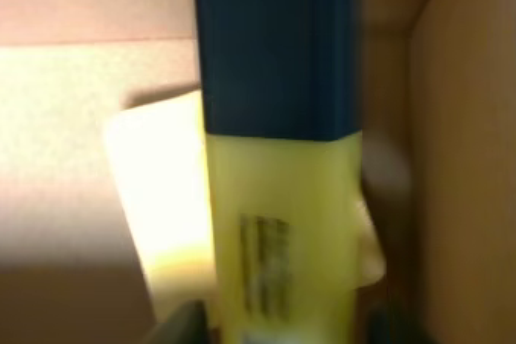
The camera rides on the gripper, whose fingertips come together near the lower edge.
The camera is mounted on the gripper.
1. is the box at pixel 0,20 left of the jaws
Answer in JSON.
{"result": true}
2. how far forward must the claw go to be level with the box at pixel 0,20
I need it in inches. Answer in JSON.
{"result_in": 3.8}
